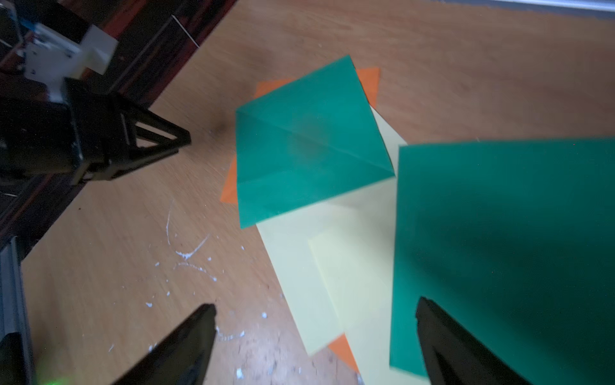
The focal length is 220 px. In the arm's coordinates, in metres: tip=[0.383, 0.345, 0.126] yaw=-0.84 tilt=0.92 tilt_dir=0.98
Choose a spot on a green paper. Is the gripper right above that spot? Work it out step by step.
Green paper: at (312, 151)
Spot straight below the gripper: (351, 303)
Error right in the picture: about -0.036 m
Error up in the picture: about 0.156 m
Picture right, in the arm's axes = (cos(yaw), sin(yaw)) = (cos(-0.84), sin(-0.84)) = (0.667, -0.745)
Picture up, in the arm's axes = (-sin(yaw), cos(yaw)) = (0.745, 0.667)
Move = error right * picture right + error up * picture up = -0.036 * (0.667, -0.745) + 0.156 * (0.745, 0.667) = (0.092, 0.131) m
New position = tip + move = (0.383, 0.345) + (0.092, 0.131) = (0.475, 0.476) m
Distance to move = sqrt(0.092^2 + 0.131^2) = 0.160 m
Lined up (within 0.02 m)? 0.160 >= 0.02, so no
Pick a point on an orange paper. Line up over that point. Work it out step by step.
Orange paper: at (368, 74)
Spot straight below the gripper: (351, 303)
Error right in the picture: about 0.040 m
Error up in the picture: about 0.249 m
Picture right, in the arm's axes = (cos(yaw), sin(yaw)) = (cos(-0.84), sin(-0.84)) = (0.667, -0.745)
Picture up, in the arm's axes = (-sin(yaw), cos(yaw)) = (0.745, 0.667)
Move = error right * picture right + error up * picture up = 0.040 * (0.667, -0.745) + 0.249 * (0.745, 0.667) = (0.212, 0.136) m
New position = tip + move = (0.383, 0.345) + (0.212, 0.136) = (0.595, 0.481) m
Distance to move = sqrt(0.212^2 + 0.136^2) = 0.252 m
Lined up before moving (within 0.02 m)? 0.252 >= 0.02, so no
